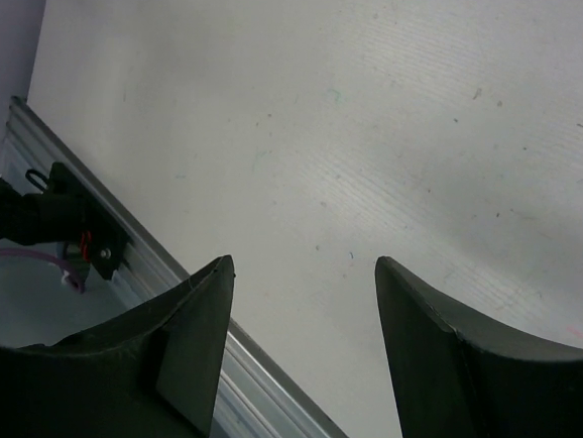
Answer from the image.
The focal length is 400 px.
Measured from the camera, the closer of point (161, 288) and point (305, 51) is point (305, 51).
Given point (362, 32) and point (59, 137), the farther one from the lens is point (59, 137).
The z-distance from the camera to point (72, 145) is 56.4 centimeters.
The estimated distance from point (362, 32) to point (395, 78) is 4.6 centimeters.
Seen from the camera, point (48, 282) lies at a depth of 62.6 centimeters.
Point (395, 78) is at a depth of 27.6 centimeters.
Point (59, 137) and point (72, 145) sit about 4.5 centimeters from each other.
